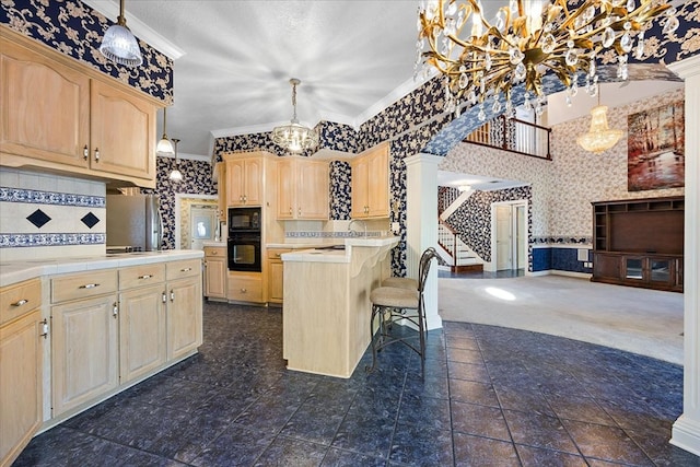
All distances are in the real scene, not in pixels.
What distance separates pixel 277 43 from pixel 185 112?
2.36m

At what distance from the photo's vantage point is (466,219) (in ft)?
30.9

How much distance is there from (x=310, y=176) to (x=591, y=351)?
4076 millimetres

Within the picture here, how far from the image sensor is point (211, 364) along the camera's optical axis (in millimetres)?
2531

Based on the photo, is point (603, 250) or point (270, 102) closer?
point (270, 102)

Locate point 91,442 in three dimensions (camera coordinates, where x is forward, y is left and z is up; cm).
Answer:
(159, 137, -111)

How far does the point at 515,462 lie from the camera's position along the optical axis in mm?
1454

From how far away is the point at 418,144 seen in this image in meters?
3.40

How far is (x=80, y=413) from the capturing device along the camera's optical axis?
5.99 ft

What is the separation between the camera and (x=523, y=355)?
8.89 feet

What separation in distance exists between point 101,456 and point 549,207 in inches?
376

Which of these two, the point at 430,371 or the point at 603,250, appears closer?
the point at 430,371

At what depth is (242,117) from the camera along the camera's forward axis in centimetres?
439

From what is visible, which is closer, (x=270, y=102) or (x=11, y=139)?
(x=11, y=139)

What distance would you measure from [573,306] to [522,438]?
149 inches

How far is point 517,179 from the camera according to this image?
7.36 metres

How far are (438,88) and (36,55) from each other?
299cm

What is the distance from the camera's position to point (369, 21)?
2318 millimetres

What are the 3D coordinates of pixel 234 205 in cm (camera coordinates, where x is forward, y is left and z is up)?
(469, 181, 45)

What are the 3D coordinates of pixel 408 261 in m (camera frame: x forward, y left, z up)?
(3.60, -0.70, -0.34)

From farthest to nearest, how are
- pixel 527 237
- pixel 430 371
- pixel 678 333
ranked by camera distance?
pixel 527 237 → pixel 678 333 → pixel 430 371

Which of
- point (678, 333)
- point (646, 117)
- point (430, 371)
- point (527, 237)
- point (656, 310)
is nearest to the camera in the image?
point (430, 371)

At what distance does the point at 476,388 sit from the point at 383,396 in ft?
2.24
